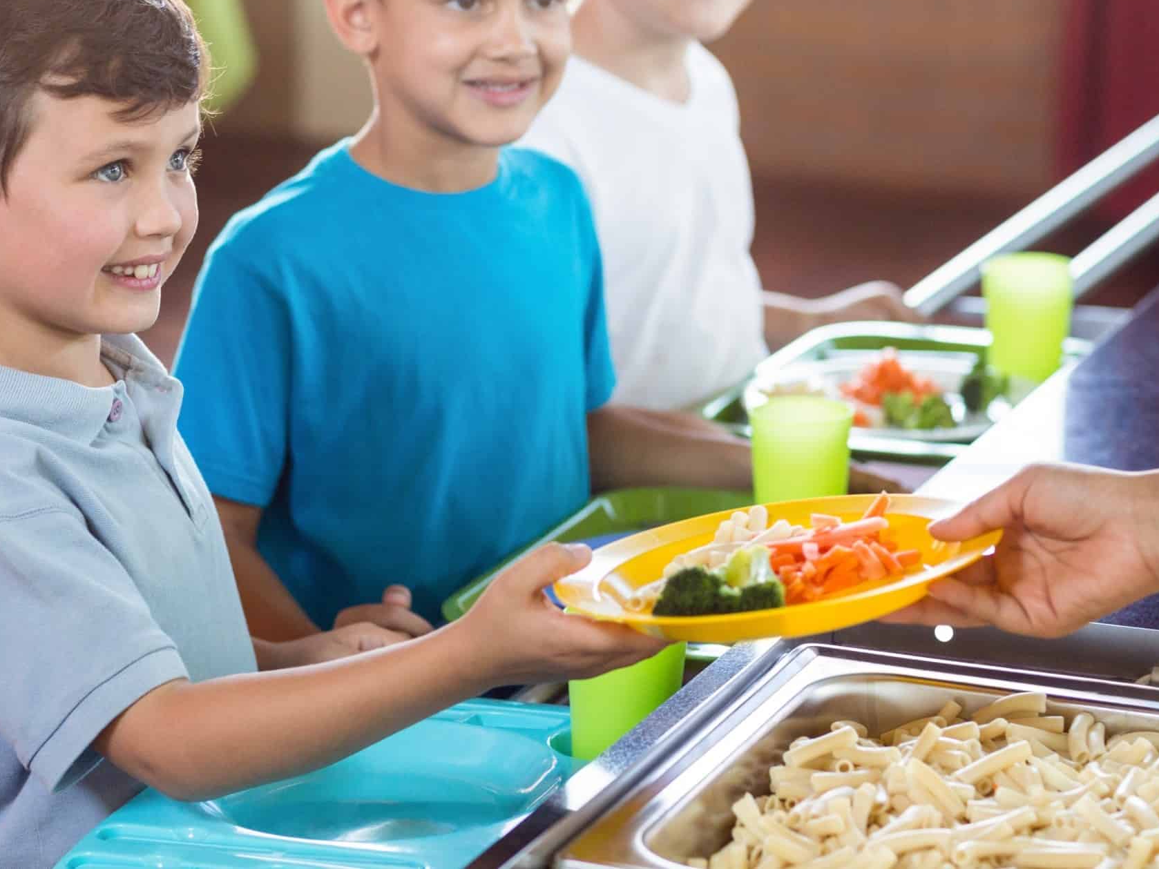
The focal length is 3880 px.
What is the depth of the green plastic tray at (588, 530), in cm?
255.9
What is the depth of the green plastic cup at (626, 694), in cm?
214.1
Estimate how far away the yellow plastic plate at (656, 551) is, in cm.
206.7
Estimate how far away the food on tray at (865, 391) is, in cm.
274.7
